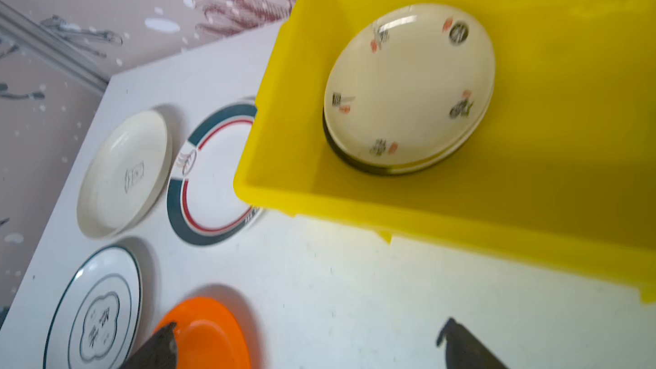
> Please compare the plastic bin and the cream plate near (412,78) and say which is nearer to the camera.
the plastic bin
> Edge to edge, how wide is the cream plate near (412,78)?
around 5.8 inches
